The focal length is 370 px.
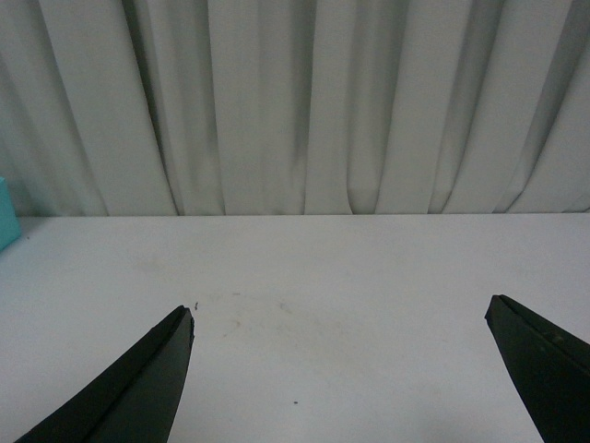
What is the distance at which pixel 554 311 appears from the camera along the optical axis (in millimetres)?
457

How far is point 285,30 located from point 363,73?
11.4 cm

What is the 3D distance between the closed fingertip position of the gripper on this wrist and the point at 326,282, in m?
0.42

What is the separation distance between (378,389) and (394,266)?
22.8 centimetres

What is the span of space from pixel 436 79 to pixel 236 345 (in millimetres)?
415

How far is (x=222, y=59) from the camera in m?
0.45

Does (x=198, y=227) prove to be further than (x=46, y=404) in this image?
Yes

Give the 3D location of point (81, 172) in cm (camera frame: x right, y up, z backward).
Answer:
(-32.3, 8.1, -55.1)

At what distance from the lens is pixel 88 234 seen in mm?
636

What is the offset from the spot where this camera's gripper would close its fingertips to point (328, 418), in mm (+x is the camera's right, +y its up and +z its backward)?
(23, -157, -239)

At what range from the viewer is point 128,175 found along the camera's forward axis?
0.56 meters

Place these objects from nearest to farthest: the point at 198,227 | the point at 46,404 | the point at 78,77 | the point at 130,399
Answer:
1. the point at 130,399
2. the point at 46,404
3. the point at 78,77
4. the point at 198,227

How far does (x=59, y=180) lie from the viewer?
1.860ft

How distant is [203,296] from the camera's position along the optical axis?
1.609 ft

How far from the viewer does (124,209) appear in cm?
59.0

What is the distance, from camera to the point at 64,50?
1.464 ft

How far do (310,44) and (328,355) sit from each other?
0.38 metres

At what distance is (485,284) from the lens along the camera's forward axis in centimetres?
51.4

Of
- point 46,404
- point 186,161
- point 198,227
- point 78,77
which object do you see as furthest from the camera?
point 198,227

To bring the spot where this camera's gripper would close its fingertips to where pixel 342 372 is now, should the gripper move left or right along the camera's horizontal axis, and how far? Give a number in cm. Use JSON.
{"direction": "right", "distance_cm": 4.1}

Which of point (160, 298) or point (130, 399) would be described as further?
point (160, 298)

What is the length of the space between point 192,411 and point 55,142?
418 mm

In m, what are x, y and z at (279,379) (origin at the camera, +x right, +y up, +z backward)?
(-0.016, -0.159, -0.378)

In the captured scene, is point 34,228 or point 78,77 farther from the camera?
point 34,228

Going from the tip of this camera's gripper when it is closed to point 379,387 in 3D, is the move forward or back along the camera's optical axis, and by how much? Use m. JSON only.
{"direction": "forward", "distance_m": 0.267}

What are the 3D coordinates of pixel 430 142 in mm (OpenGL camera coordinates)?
(194, 120, -525)

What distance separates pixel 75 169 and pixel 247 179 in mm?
258
